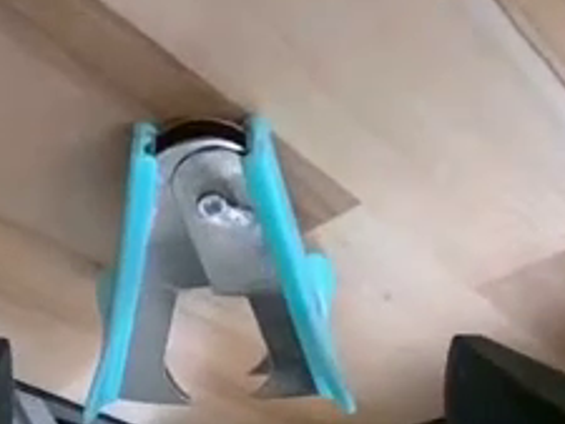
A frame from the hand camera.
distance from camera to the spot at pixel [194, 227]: 12.1 cm.
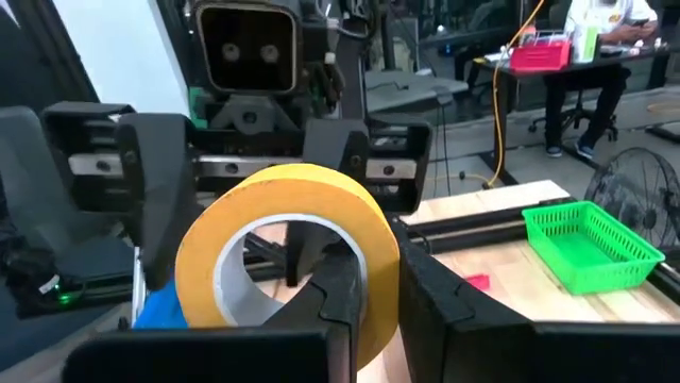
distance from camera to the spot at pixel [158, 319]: 50.3 cm.
